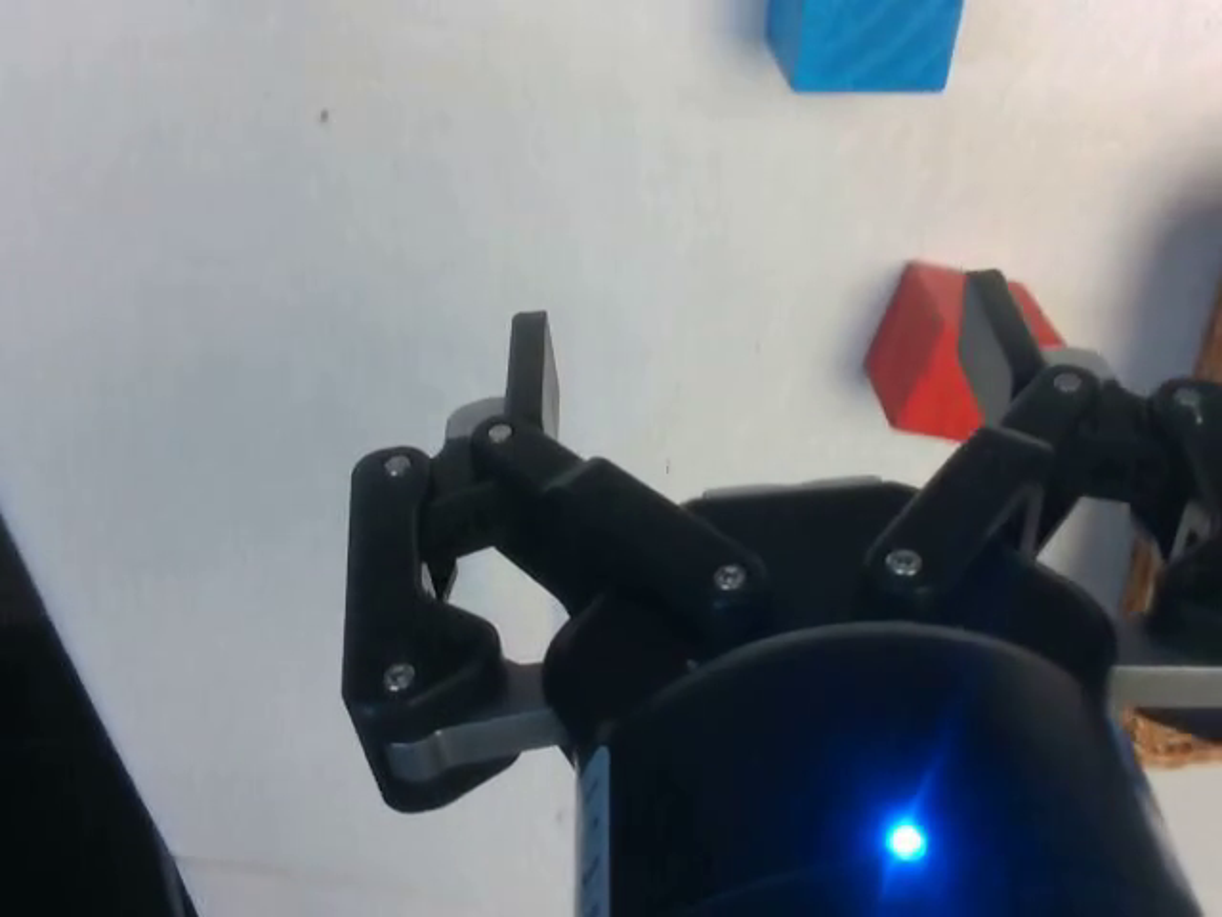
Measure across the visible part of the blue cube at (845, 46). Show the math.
True size ≈ 6.3 cm
Edges: (768, 46), (953, 46)
Size in pixels = 953 - 768 = 185 px
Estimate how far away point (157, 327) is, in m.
0.453
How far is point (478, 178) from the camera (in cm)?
42.3
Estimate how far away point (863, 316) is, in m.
0.470
